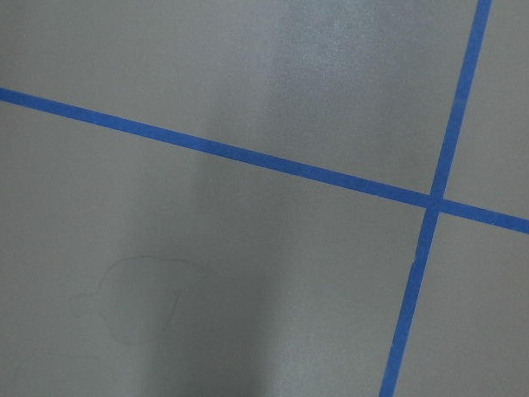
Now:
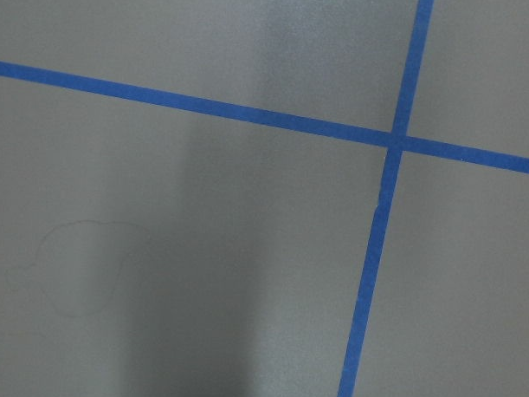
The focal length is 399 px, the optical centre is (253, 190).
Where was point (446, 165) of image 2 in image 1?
[478, 227]
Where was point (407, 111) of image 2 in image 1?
[444, 176]
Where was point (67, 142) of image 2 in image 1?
[137, 184]
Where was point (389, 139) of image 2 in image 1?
[427, 200]
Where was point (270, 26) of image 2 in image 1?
[325, 94]
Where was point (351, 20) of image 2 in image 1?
[398, 93]
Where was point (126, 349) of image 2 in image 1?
[175, 378]
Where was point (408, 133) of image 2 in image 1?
[445, 197]
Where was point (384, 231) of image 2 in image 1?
[419, 284]
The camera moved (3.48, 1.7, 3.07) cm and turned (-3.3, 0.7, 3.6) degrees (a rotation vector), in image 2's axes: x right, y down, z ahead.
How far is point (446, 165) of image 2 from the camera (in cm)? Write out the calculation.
Match in image 1: (478, 227)
Lens distortion: small
Corrected for the turn = (478, 227) rotated by (3.3, -0.7, -3.6) degrees = (472, 190)
Disparity in x = 472 - 446 = 26 px
Pixels from centre = 472 - 253 = 219 px
Depth = (focal length · move right - pixels from centre · move ahead) / disparity = (399 · 3.48 - 219 · 3.07) / 26 = (1388.52 - 672.33) / 26 = 716.19 / 26 = 27.5 cm
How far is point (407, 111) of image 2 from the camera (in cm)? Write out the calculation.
Match in image 1: (444, 176)
Lens distortion: small
Corrected for the turn = (444, 176) rotated by (3.3, -0.7, -3.6) degrees = (437, 141)
Disparity in x = 437 - 407 = 30 px
Pixels from centre = 437 - 253 = 184 px
Depth = (focal length · move right - pixels from centre · move ahead) / disparity = (399 · 3.48 - 184 · 3.07) / 30 = (1388.52 - 564.88) / 30 = 823.64 / 30 = 27.5 cm
